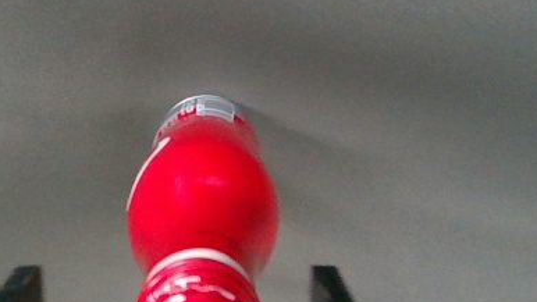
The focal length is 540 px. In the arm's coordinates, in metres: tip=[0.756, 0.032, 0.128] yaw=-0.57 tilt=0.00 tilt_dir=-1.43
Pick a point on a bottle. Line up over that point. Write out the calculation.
Bottle: at (202, 208)
Where the gripper would land: (170, 282)
Gap right in the image ≈ 0.011 m
Gap up in the image ≈ 0.026 m
Image right, in the arm's axes = (cos(yaw), sin(yaw)) = (cos(-0.57), sin(-0.57)) = (0.842, -0.540)
Image up, in the arm's axes = (-sin(yaw), cos(yaw)) = (0.540, 0.842)
Move = gap right × image right + gap up × image up = 0.011 × (0.842, -0.540) + 0.026 × (0.540, 0.842) = (0.023, 0.016) m
Goal = tip + move = (0.756, 0.032) + (0.023, 0.016) = (0.779, 0.048) m
Distance to move = √(0.023² + 0.016²) = 0.028 m
Lined up already (within 0.02 m)? 0.028 ≥ 0.02, so no
